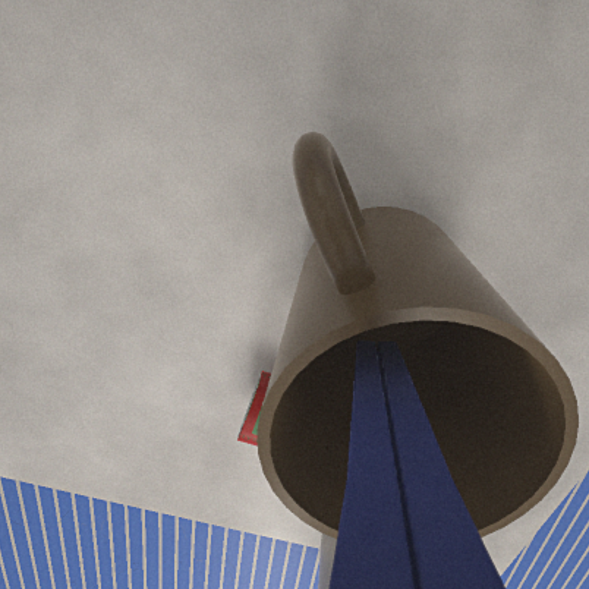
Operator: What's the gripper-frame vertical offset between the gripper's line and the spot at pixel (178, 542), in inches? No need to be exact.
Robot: 8 inches down.
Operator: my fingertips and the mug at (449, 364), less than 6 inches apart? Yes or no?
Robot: Yes.
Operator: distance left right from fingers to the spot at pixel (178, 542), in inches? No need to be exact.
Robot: 5 inches to the left.
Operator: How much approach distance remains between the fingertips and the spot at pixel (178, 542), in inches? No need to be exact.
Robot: 3 inches.
